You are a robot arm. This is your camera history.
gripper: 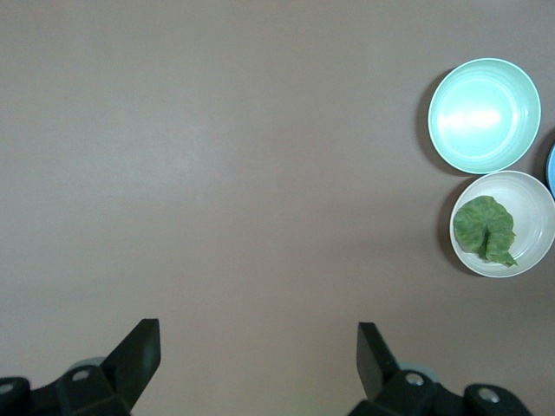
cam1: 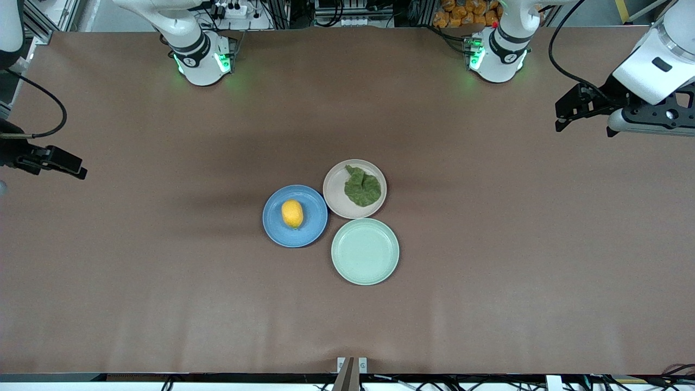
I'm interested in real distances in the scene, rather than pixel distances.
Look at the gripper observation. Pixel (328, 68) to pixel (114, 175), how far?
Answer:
43.4 centimetres
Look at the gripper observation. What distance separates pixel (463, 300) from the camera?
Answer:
Looks like 64.9 centimetres.
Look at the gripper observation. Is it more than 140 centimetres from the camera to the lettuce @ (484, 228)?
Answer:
no
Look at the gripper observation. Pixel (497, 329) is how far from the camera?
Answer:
It's about 65.6 centimetres away.
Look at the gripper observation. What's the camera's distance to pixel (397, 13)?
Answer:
It's 58.7 centimetres away.
